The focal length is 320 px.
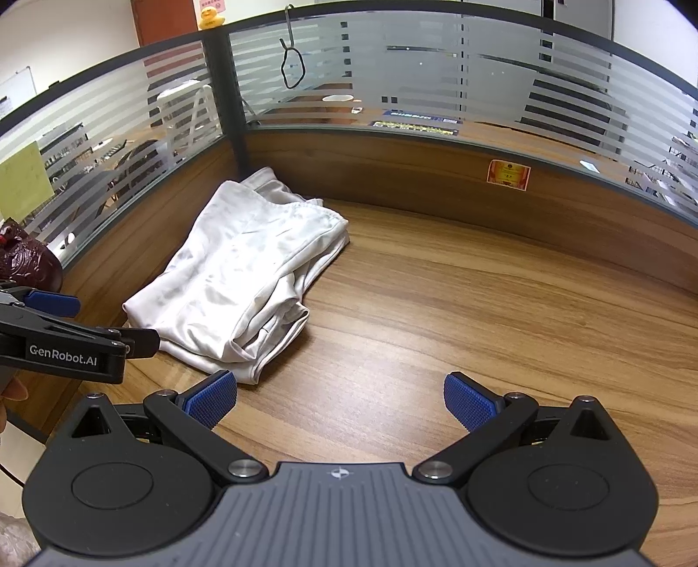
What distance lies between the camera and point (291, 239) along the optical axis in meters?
0.443

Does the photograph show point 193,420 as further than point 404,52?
No

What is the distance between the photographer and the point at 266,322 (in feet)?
1.120

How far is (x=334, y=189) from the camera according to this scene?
53.0cm

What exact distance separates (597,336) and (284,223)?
0.479m

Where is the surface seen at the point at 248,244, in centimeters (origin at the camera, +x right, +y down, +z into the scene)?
(-13.8, -7.3, 46.5)

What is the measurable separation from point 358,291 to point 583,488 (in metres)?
0.371

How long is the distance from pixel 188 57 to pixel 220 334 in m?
0.438

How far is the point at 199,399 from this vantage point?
3.69 inches

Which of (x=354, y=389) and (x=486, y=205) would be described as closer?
(x=354, y=389)

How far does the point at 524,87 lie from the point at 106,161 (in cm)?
55.3

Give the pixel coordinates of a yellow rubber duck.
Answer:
(211, 17)

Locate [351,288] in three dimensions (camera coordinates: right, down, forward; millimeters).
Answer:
(14, -7, 412)

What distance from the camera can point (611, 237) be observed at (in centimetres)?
36.3

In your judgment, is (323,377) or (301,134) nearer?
(323,377)

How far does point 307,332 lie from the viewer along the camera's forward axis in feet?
1.224

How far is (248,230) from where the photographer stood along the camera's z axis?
1.603 feet

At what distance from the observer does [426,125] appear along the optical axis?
394mm
